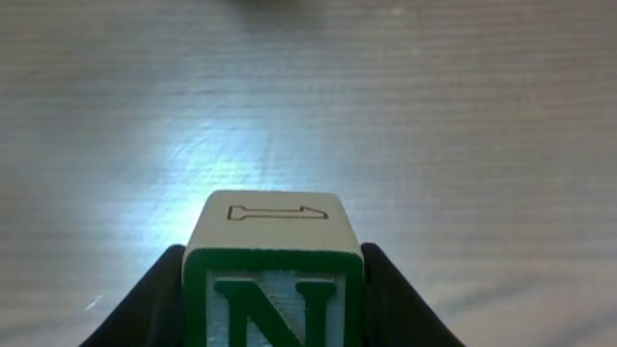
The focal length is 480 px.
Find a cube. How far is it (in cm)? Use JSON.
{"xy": [274, 256], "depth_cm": 7.5}
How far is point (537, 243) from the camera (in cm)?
21.5
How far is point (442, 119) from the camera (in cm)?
19.3
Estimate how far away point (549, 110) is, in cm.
19.6
